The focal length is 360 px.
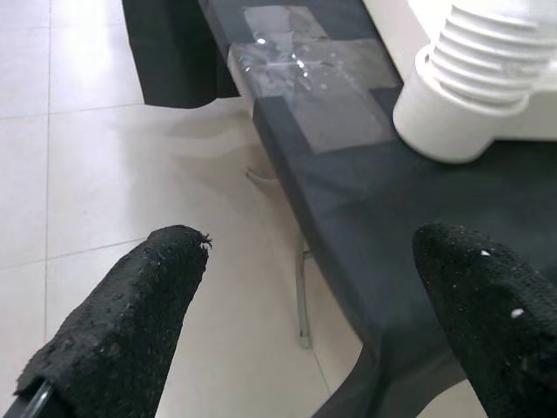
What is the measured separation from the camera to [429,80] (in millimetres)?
173

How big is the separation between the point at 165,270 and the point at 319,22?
0.770 ft

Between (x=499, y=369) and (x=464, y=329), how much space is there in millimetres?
11

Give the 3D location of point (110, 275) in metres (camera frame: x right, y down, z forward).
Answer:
(-0.035, 0.014, 0.073)

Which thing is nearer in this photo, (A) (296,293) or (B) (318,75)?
(B) (318,75)

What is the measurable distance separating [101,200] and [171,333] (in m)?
1.022

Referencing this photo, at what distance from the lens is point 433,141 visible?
0.186 metres

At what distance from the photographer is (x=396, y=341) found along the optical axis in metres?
0.134

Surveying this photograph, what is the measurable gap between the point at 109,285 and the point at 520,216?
7.46 inches

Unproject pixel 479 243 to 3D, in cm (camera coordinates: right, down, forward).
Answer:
(4.5, 0.8, 8.0)

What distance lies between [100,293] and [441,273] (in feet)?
0.247

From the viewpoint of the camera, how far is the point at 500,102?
0.533 feet

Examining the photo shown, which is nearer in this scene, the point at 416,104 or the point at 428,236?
the point at 428,236

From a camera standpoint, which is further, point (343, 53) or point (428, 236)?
point (343, 53)

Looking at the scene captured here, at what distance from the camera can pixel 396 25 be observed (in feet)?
0.759

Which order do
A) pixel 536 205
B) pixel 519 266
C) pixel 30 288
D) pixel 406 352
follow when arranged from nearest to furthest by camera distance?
pixel 519 266 < pixel 406 352 < pixel 536 205 < pixel 30 288

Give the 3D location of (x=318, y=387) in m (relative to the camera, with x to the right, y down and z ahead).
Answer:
(0.083, 0.407, 0.805)

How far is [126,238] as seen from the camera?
926 millimetres

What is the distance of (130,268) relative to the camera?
7.2cm

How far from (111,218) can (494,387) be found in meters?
1.015

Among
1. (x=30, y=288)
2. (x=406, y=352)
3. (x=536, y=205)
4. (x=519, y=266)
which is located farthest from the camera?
(x=30, y=288)

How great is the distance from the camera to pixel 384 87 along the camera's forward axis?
221 mm

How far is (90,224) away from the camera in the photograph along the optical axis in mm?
933
